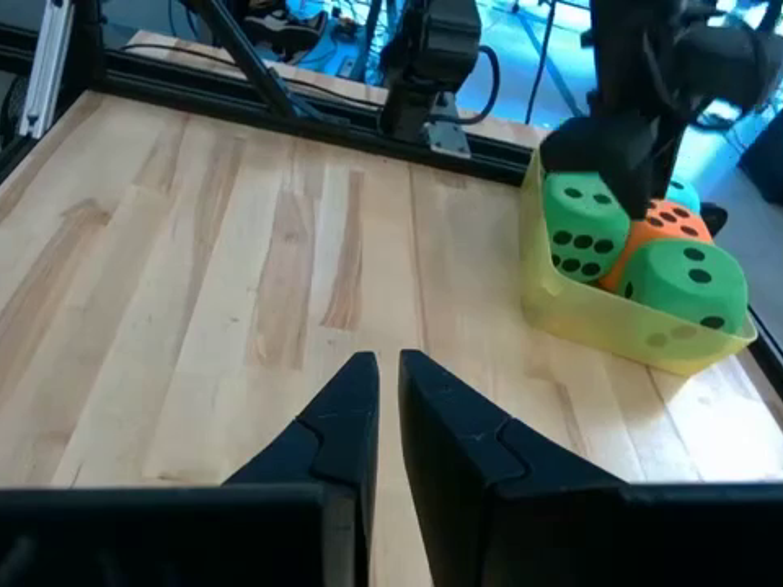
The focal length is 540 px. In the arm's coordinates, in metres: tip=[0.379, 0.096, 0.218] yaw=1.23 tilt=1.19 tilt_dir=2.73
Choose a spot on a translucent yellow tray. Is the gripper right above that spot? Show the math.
Translucent yellow tray: pixel (584, 315)
Spot straight below the gripper: below the image
Offset right in the image ≈ 0.231 m
Offset up in the image ≈ 0.251 m
Image right, in the arm's axes = (cos(yaw), sin(yaw)) = (cos(1.23), sin(1.23)) = (0.334, 0.942)
Image up, in the arm's axes = (-sin(yaw), cos(yaw)) = (-0.942, 0.334)
Move = offset right * image right + offset up * image up = 0.231 * (0.334, 0.942) + 0.251 * (-0.942, 0.334) = (-0.159, 0.301) m
New position = tip + move = (0.379, 0.096) + (-0.159, 0.301) = (0.220, 0.397) m
Distance to move = sqrt((-0.159)^2 + 0.301^2) = 0.340 m
Lined up (within 0.02 m)? 0.340 >= 0.02, so no
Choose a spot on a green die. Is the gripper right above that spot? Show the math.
Green die: pixel (588, 220)
Spot straight below the gripper: below the image
Offset right in the image ≈ 0.235 m
Offset up in the image ≈ 0.323 m
Image right, in the arm's axes = (cos(yaw), sin(yaw)) = (cos(1.23), sin(1.23)) = (0.334, 0.942)
Image up, in the arm's axes = (-sin(yaw), cos(yaw)) = (-0.942, 0.334)
Move = offset right * image right + offset up * image up = 0.235 * (0.334, 0.942) + 0.323 * (-0.942, 0.334) = (-0.226, 0.329) m
New position = tip + move = (0.379, 0.096) + (-0.226, 0.329) = (0.153, 0.425) m
Distance to move = sqrt((-0.226)^2 + 0.329^2) = 0.399 m
Lined up (within 0.02 m)? 0.399 >= 0.02, so no
